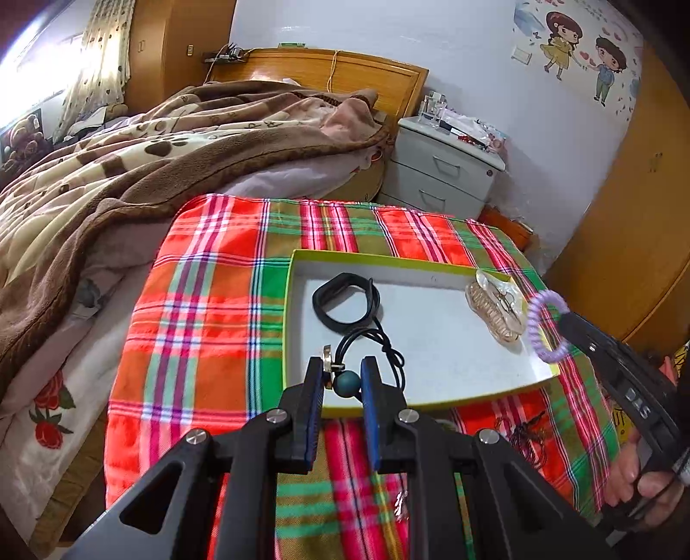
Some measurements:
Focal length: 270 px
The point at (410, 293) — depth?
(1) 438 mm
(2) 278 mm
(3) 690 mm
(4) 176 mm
2
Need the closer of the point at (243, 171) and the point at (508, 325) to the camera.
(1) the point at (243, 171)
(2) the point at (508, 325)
2
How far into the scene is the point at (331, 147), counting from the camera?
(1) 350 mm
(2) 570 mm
2
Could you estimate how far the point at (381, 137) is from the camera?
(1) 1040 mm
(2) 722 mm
2
